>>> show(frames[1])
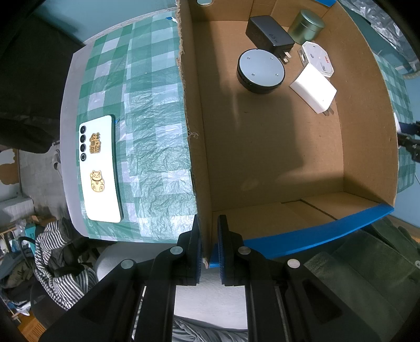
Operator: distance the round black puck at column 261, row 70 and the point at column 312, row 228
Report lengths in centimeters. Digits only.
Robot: 17.4
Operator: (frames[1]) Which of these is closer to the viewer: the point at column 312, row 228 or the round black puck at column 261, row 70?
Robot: point at column 312, row 228
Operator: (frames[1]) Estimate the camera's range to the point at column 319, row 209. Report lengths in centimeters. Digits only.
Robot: 15.3
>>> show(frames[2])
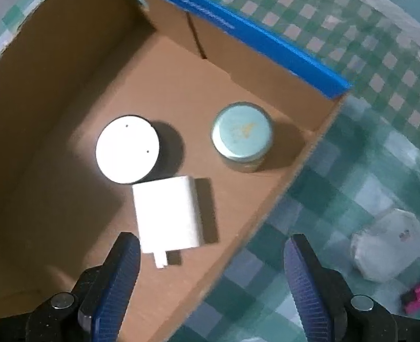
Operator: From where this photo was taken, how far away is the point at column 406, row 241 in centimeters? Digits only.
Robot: 22.6
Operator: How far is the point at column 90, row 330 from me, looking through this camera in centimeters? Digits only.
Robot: 7.1
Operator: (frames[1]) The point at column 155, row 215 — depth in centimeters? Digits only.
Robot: 20.9
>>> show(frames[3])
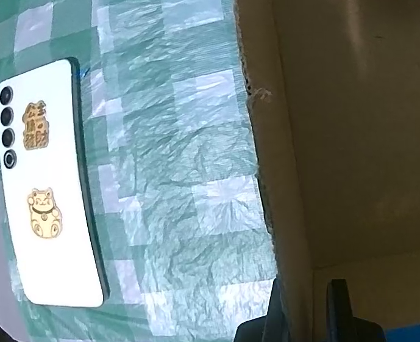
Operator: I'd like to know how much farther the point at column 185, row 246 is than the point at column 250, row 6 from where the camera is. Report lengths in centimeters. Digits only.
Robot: 11.1
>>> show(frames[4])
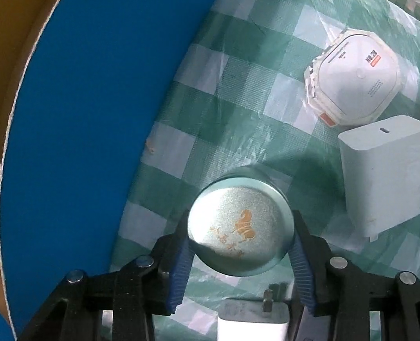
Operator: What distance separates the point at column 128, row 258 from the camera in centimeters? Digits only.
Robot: 17.4
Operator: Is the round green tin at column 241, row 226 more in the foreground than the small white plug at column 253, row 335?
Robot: Yep.
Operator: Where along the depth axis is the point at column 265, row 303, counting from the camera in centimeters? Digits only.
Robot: 15.0
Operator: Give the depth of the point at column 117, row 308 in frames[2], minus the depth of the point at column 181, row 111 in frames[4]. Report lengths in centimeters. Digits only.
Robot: -6.8
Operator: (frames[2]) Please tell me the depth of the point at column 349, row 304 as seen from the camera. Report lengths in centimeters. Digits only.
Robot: 7.5
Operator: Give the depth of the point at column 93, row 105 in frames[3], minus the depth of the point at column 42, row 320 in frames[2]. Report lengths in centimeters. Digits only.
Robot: 15.8
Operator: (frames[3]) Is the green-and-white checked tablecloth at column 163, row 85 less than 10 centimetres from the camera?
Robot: Nope.
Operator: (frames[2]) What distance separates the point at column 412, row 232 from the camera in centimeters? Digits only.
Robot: 22.7
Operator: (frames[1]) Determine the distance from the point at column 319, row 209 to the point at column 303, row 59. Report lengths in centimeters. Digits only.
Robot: 21.6
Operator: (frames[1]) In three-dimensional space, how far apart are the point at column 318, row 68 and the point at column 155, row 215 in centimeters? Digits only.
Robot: 31.6
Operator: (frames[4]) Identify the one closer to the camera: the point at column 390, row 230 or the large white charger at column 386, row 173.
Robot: large white charger at column 386, row 173
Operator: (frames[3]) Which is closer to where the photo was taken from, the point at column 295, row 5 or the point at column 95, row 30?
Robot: point at column 295, row 5
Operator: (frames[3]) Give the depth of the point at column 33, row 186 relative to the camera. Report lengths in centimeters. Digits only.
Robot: 23.5
